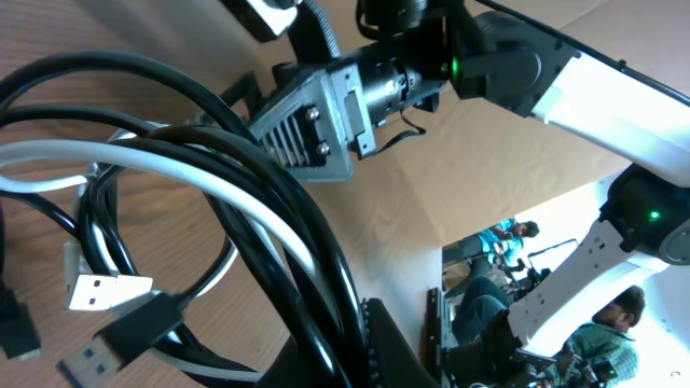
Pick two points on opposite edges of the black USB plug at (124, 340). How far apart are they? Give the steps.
True size ≈ 1.4 cm
Opposite edges: (112, 324), (137, 357)
Size in the image = √((137 − 112)² + (357 − 324)²) = 41 px
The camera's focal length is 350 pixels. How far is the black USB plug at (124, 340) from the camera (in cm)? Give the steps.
Depth = focal length × true size / size in the image = 350 × 1.4 / 41 = 12.0 cm
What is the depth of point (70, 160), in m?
0.210
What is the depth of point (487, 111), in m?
0.929
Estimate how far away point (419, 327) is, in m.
0.605
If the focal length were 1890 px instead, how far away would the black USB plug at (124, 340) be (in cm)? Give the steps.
Depth = focal length × true size / size in the image = 1890 × 1.4 / 41 = 64.5 cm
